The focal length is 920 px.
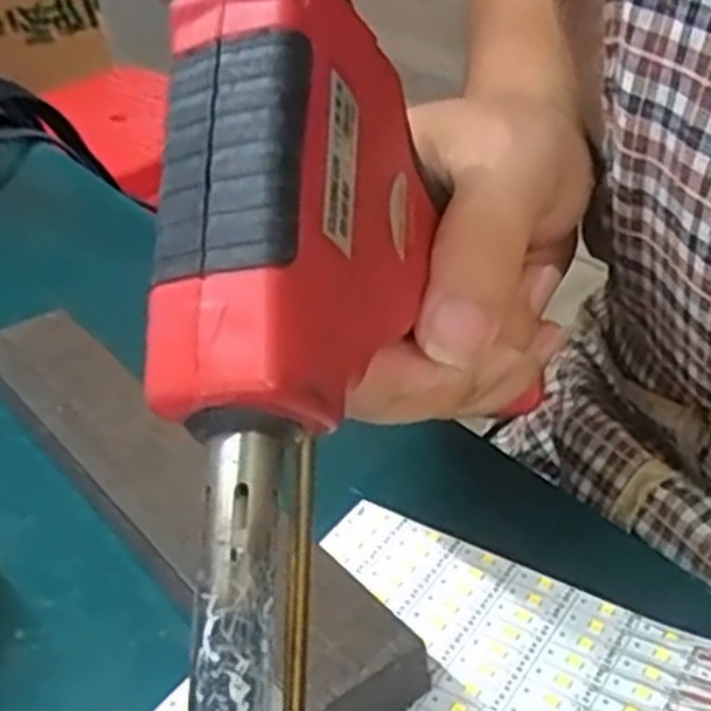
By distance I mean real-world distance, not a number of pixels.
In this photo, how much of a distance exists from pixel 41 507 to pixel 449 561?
0.118 metres

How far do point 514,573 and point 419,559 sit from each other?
2.7 centimetres

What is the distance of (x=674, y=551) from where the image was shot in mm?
255

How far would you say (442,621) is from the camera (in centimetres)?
22.7

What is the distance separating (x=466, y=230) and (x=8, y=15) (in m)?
1.434

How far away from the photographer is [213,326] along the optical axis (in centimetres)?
15.2

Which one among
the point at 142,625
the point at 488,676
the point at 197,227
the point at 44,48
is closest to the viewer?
the point at 197,227

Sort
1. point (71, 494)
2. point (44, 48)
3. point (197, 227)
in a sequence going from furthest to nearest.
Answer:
point (44, 48)
point (71, 494)
point (197, 227)

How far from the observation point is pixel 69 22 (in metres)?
1.508

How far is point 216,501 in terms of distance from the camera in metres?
0.152

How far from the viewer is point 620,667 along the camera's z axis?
0.210 metres

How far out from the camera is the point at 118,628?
0.774 ft

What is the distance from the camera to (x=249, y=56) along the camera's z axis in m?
0.166

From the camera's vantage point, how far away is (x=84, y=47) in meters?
1.597

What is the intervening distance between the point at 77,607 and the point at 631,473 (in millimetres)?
162

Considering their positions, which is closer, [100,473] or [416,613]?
[416,613]

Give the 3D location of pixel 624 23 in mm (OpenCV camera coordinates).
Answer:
(64, -77, 223)

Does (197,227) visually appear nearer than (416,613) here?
Yes

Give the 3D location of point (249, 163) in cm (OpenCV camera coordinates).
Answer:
(-1.7, -3.1, 15.9)

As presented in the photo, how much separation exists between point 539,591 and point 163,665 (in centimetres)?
9.7

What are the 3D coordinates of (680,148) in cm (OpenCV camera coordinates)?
(7.5, -4.7, 21.3)

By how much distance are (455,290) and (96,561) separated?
12.8 cm
